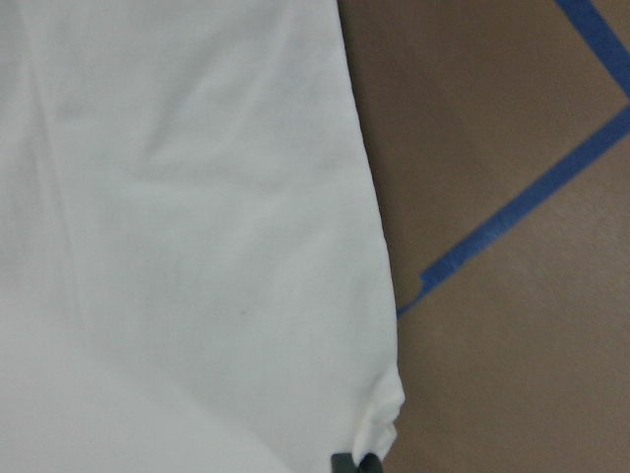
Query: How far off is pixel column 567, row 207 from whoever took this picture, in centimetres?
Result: 20.4 cm.
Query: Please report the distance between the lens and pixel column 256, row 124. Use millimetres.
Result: Somewhere near 196 mm.
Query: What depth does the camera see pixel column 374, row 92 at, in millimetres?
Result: Pixel column 374, row 92 sits about 191 mm away.
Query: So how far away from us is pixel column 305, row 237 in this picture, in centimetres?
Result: Depth: 20.5 cm.
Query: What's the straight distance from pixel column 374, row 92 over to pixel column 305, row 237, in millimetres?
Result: Around 69 mm.
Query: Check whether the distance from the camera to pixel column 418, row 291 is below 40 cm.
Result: yes
